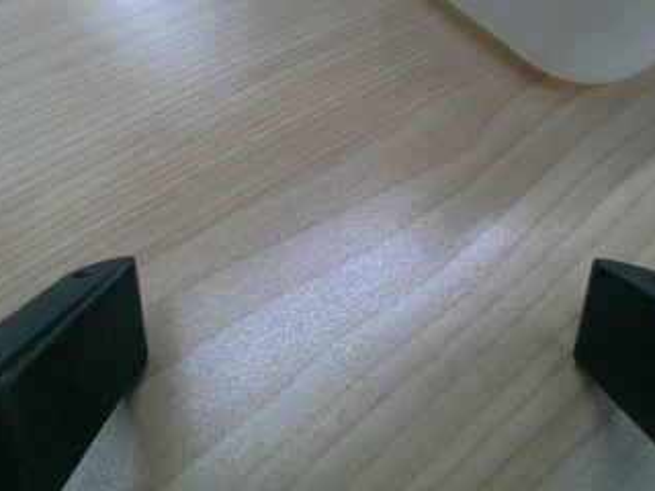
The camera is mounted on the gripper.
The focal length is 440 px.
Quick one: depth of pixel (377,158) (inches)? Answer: 4.7
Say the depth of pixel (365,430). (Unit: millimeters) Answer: 90
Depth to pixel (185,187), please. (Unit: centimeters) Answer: 11.5
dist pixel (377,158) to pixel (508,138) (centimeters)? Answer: 3.8
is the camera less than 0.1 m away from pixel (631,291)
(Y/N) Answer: Y
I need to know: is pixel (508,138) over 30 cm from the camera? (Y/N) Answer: N
